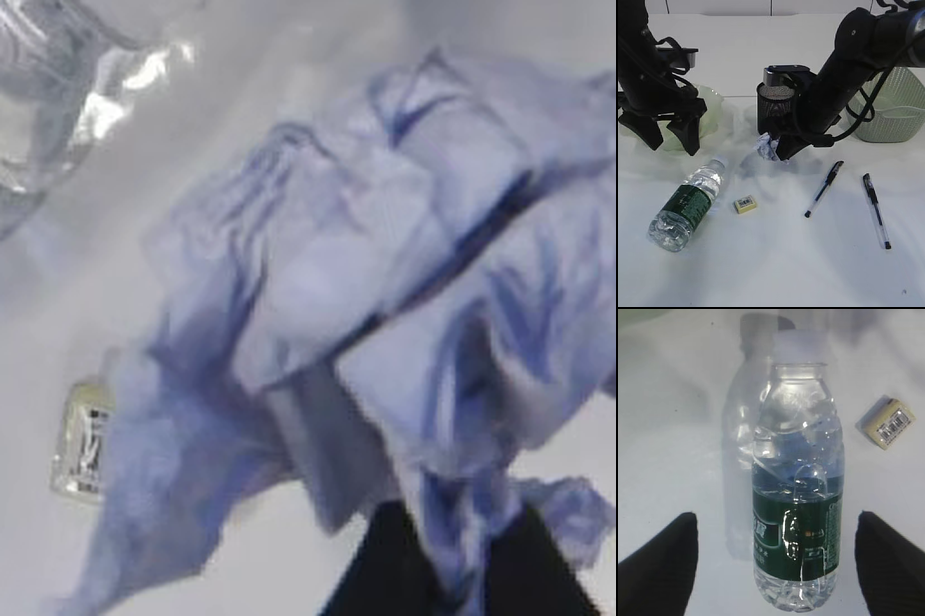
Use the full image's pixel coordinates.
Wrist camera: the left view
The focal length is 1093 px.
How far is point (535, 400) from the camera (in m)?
0.095
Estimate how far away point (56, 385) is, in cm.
22.0
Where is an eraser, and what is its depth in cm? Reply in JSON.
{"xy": [83, 436], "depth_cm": 20.4}
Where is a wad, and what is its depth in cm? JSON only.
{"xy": [523, 259], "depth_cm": 9.6}
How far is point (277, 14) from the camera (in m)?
0.205
